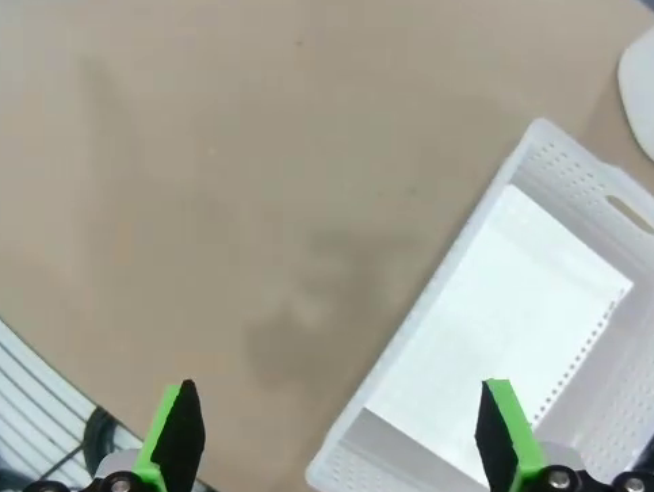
> The spot at pixel (218, 53) closer than 200 mm to the lens?
no
> Is the paper at (511, 312) farther from the camera than the spot at pixel (6, 361), or is it the other way around?
the spot at pixel (6, 361)
> how far the paper at (511, 312) from the spot at pixel (218, 53)
318 mm
